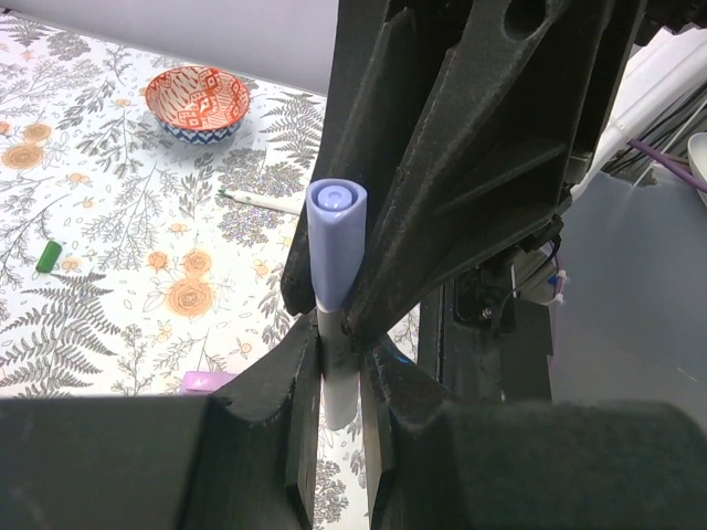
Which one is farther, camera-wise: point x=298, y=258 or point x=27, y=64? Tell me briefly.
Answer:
point x=27, y=64
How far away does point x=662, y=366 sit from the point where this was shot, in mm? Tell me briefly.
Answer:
495 millimetres from the camera.
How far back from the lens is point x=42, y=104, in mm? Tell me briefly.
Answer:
Around 529 millimetres.
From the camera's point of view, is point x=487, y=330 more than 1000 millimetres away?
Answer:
No.
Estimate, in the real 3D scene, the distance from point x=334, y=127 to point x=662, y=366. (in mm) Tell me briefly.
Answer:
Somewhere around 553 millimetres.
